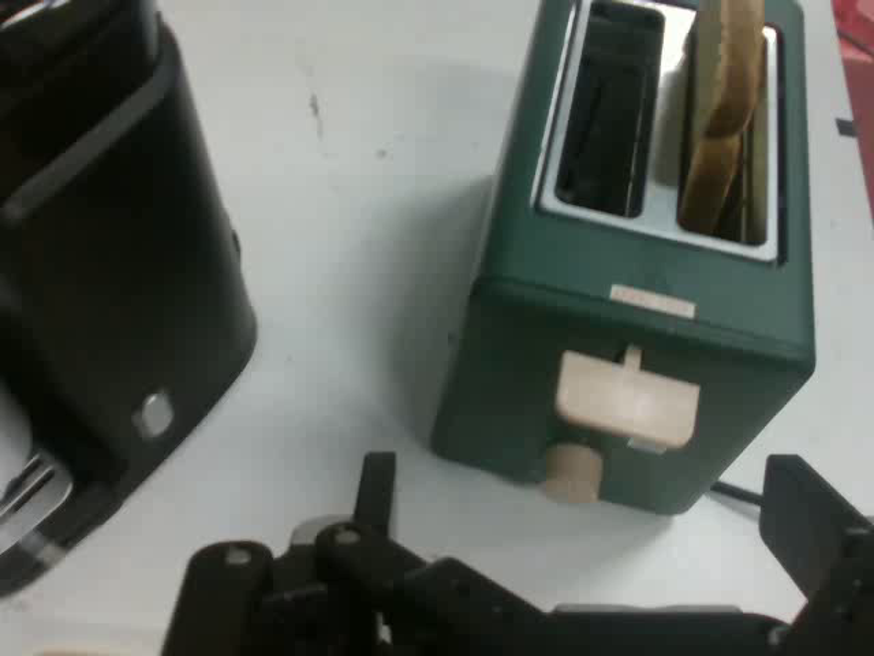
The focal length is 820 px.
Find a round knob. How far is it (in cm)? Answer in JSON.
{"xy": [574, 472], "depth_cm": 36.8}
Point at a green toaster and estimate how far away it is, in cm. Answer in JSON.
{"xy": [643, 316], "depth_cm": 29.7}
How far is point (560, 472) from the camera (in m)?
0.370
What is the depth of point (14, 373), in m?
0.322
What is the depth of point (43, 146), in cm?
25.9
